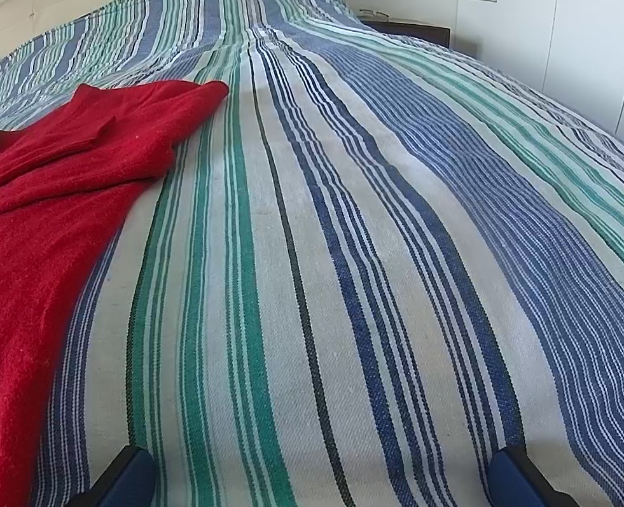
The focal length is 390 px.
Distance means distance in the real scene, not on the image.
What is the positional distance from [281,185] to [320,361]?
0.096m

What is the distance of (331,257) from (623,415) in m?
0.105

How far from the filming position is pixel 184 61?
1.705 feet

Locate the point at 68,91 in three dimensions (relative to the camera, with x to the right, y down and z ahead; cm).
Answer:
(-55.9, -41.4, 74.0)

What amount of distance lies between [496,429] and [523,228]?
0.295 feet

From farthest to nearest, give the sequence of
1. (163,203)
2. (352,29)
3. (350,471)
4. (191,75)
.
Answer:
(352,29) → (191,75) → (163,203) → (350,471)

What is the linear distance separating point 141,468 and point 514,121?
0.901 ft

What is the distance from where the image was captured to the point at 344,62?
1.145 ft

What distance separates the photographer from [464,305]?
0.111 m

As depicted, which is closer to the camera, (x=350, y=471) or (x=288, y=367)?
(x=350, y=471)

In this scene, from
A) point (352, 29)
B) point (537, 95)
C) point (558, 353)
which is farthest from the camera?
point (352, 29)

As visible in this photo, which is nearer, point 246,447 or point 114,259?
point 246,447

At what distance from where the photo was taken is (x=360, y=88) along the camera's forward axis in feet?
0.909

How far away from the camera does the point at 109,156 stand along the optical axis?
8.12 inches

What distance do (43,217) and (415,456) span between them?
0.195 m

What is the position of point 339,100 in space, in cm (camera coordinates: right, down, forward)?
(1.9, -10.8, 26.0)

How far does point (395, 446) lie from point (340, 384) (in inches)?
0.82

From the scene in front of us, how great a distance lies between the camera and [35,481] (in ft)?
0.235

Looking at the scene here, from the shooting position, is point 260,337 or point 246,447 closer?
point 246,447

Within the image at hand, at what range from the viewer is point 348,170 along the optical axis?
0.588 feet

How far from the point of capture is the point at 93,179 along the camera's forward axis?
0.186m

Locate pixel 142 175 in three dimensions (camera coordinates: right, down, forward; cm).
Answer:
(-8.8, -4.5, 19.2)

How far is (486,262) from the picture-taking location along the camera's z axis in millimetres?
126
